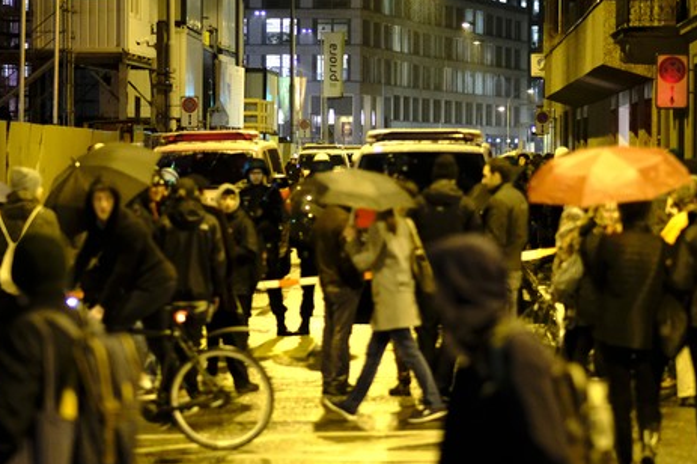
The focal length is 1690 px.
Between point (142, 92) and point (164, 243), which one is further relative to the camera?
point (142, 92)

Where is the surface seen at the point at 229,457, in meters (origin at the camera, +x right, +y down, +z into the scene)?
(-0.80, 1.51, 11.43)

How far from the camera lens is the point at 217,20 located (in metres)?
70.2

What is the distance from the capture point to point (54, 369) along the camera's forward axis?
17.3 ft

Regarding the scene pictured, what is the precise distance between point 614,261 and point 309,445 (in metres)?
3.23

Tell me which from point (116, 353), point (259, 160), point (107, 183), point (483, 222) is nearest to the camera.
point (116, 353)

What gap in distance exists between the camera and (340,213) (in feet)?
45.4

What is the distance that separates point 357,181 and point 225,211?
3.67 metres

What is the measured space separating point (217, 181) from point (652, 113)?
17.3m

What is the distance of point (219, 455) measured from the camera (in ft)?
37.8

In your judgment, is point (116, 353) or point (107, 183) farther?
point (107, 183)

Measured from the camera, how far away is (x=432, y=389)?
1244 cm

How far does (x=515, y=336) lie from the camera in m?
5.00

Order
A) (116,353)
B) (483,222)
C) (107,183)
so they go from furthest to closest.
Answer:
(483,222) > (107,183) > (116,353)

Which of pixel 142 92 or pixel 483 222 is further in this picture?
pixel 142 92

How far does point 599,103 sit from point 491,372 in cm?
5062

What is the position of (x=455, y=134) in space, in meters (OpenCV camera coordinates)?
(1.41, -1.28, 22.20)

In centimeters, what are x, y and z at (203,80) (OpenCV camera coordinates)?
(-563, -589, 6561)

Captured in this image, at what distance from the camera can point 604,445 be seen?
17.3 ft

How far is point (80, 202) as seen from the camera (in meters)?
13.2

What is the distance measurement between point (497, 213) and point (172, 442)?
3.85m

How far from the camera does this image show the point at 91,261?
11610 mm

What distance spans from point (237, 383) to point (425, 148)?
8.56m
